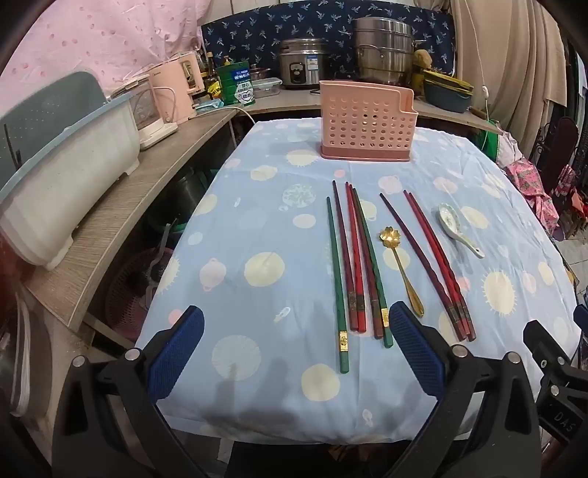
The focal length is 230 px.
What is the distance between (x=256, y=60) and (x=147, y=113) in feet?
2.782

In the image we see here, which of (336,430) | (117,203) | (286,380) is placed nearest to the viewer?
(336,430)

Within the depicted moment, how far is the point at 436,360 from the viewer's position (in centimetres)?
6.2

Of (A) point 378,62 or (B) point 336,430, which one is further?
(A) point 378,62

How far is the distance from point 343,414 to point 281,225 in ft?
0.764

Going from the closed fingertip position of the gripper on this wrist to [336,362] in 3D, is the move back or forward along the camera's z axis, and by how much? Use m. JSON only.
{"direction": "forward", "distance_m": 0.046}

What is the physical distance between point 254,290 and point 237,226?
0.105 m

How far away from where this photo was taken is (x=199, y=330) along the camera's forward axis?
0.338 feet

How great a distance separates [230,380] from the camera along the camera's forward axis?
171 mm

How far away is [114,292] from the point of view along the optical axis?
49.7 centimetres

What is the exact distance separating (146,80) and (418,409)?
875mm

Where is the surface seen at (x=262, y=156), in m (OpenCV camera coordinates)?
(-0.064, -0.166, 0.433)

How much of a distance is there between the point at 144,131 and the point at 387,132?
637 millimetres

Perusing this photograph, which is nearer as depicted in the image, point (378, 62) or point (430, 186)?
point (430, 186)

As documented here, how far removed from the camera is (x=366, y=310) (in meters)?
0.211

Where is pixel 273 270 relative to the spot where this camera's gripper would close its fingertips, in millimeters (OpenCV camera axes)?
(-24, 1, 121)

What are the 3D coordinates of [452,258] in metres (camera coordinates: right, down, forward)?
(0.200, 0.025, 0.235)

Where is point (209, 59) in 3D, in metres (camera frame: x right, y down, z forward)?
(-0.455, -0.950, 0.857)

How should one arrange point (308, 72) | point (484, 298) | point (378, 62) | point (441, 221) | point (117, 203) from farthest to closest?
point (308, 72)
point (378, 62)
point (117, 203)
point (441, 221)
point (484, 298)

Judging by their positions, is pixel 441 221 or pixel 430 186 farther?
pixel 430 186

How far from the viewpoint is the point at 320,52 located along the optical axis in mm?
756

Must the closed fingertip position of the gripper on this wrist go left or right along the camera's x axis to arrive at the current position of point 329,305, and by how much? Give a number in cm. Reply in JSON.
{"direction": "right", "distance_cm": 3.5}

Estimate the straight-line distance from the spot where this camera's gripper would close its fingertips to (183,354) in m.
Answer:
0.071

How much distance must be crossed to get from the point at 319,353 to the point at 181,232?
1.830 feet

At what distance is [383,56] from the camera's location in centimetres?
63.5

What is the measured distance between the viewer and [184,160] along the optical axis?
0.414 m

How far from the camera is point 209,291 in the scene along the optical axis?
0.239m
